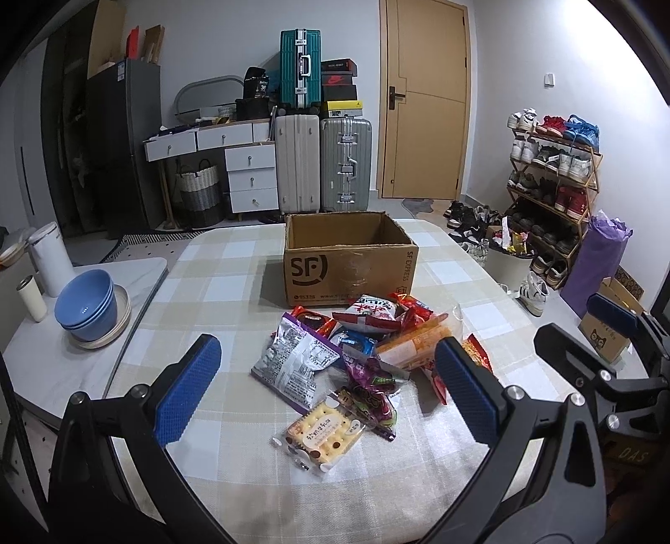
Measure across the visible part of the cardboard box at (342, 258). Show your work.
Real size ≈ 25.5 cm
Opposite edges: (283, 261), (417, 255)
Size in the image = √((417 − 283)² + (261 − 255)²) = 134 px
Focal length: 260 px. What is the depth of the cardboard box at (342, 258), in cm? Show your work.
Distance = focal length × real size / size in the image = 260 × 25.5 / 134 = 49.5 cm
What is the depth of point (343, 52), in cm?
202.4
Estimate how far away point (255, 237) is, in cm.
78.4
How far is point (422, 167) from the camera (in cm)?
286.1
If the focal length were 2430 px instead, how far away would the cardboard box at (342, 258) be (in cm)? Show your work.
Distance = focal length × real size / size in the image = 2430 × 25.5 / 134 = 462.4 cm
